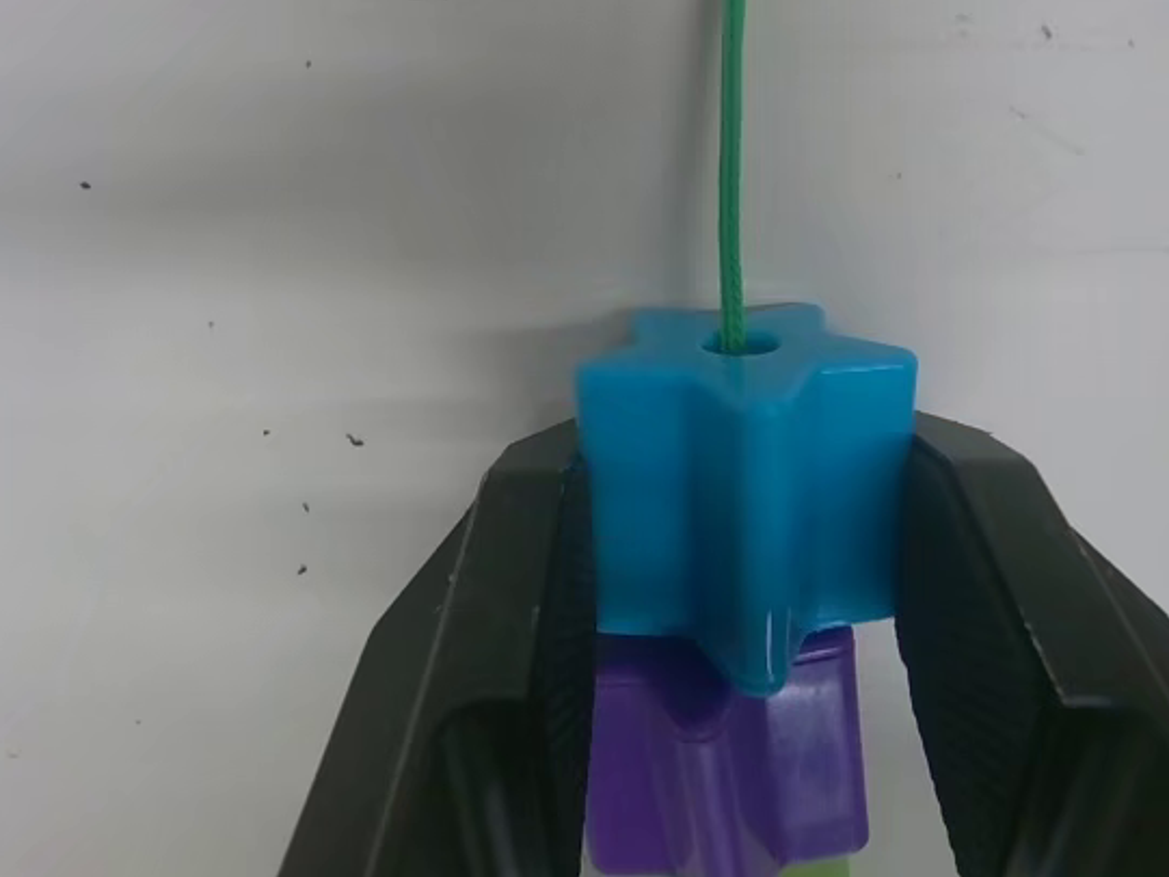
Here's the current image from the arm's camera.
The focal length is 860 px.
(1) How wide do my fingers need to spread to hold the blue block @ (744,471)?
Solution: About 3 centimetres
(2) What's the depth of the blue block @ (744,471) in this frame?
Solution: About 8 centimetres
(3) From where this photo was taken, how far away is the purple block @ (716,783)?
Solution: About 9 centimetres
